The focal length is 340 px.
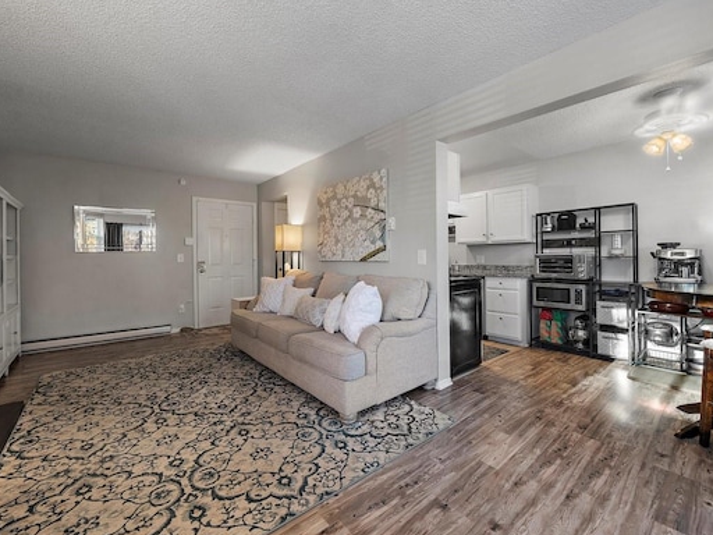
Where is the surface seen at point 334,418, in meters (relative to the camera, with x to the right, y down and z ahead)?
(-0.16, 1.05, 2.40)

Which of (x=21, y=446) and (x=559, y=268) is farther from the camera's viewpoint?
(x=559, y=268)

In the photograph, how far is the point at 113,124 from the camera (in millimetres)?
3274

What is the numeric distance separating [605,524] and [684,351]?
2.95m

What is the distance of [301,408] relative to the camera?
2539 mm

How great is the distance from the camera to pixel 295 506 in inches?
61.4

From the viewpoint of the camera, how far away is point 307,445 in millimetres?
2058

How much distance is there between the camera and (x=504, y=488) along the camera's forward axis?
1.71 metres

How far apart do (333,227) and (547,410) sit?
275 cm

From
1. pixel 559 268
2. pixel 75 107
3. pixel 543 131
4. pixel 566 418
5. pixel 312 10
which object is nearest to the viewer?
pixel 312 10

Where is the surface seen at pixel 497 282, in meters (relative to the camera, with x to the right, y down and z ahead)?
(1.88, 0.19, 4.59)

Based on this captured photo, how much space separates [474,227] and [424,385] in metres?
2.88

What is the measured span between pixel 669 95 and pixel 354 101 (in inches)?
100

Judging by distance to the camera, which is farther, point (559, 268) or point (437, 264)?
point (559, 268)

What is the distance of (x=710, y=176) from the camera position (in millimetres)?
3574

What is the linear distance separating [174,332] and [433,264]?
4.13m

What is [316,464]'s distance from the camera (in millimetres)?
1869

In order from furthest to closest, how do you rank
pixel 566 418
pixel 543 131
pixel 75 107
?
1. pixel 543 131
2. pixel 75 107
3. pixel 566 418

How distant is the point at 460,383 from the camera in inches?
122

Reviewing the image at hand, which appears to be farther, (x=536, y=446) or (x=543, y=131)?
(x=543, y=131)

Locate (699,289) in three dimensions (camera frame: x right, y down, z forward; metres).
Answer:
(2.31, 0.14, 2.34)

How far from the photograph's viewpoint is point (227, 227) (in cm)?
567

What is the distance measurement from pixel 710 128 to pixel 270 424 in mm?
4901
